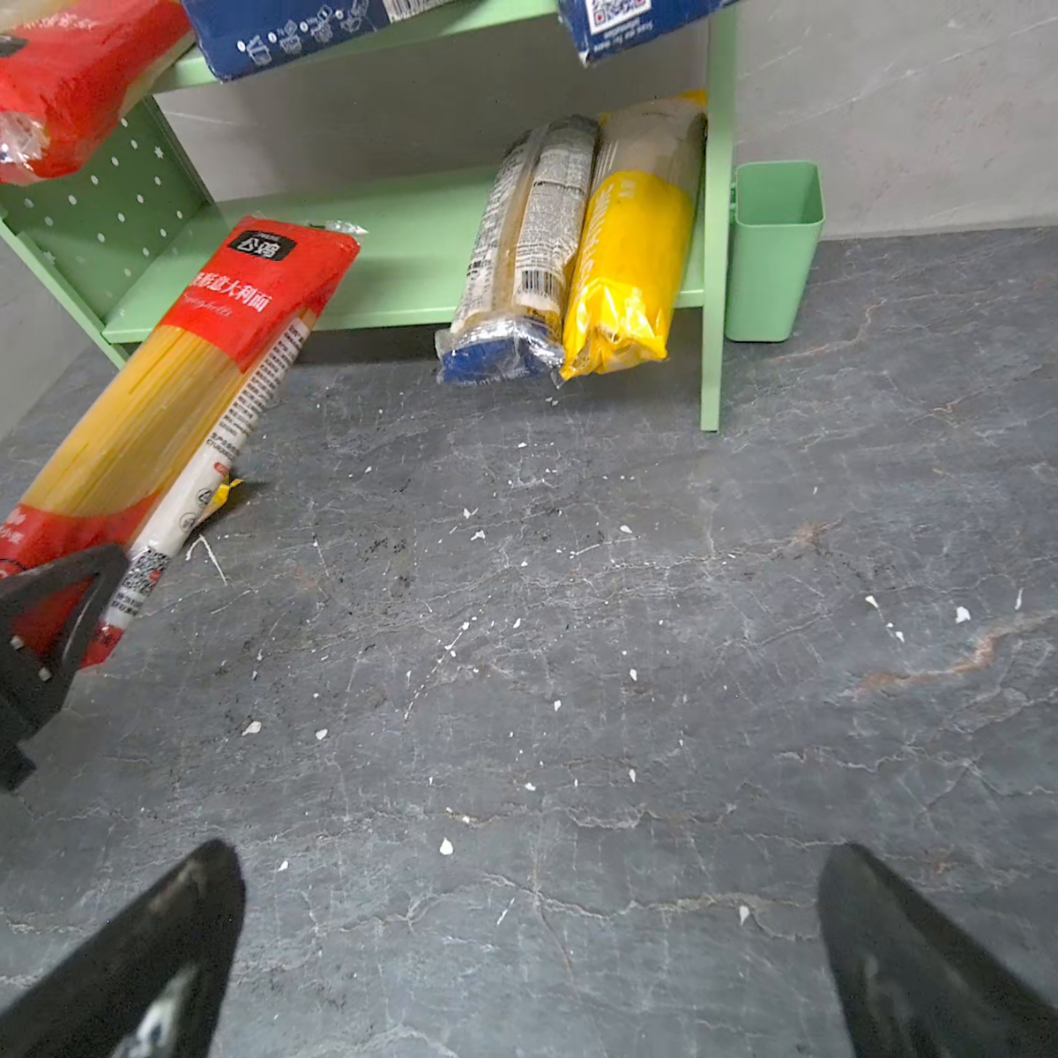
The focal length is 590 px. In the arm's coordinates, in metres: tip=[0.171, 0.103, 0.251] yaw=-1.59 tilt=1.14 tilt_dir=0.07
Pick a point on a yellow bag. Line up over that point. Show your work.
Yellow bag: pixel (637, 233)
Where the gripper would land: (623, 969)
Offset right in the image ≈ 0.050 m
Offset up in the image ≈ 0.319 m
Image right, in the arm's axes = (cos(yaw), sin(yaw)) = (cos(-1.59), sin(-1.59)) = (-0.019, -1.000)
Image up, in the arm's axes = (-sin(yaw), cos(yaw)) = (1.000, -0.019)
Move = offset right * image right + offset up * image up = 0.050 * (-0.019, -1.000) + 0.319 * (1.000, -0.019) = (0.318, -0.056) m
Target = tip + move = (0.171, 0.103) + (0.318, -0.056) = (0.489, 0.047) m
Length of the move = sqrt(0.318^2 + (-0.056)^2) = 0.323 m
Lined up to begin with (within 0.02 m)? 0.323 >= 0.02, so no
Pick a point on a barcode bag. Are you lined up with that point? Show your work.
Barcode bag: pixel (502, 339)
Where the gripper would land: (623, 969)
Offset right in the image ≈ -0.031 m
Offset up in the image ≈ 0.260 m
Image right, in the arm's axes = (cos(yaw), sin(yaw)) = (cos(-1.59), sin(-1.59)) = (-0.019, -1.000)
Image up, in the arm's axes = (-sin(yaw), cos(yaw)) = (1.000, -0.019)
Move = offset right * image right + offset up * image up = -0.031 * (-0.019, -1.000) + 0.260 * (1.000, -0.019) = (0.261, 0.026) m
Target = tip + move = (0.171, 0.103) + (0.261, 0.026) = (0.432, 0.129) m
Length of the move = sqrt(0.261^2 + 0.026^2) = 0.262 m
Lined up (within 0.02 m)? 0.262 >= 0.02, so no
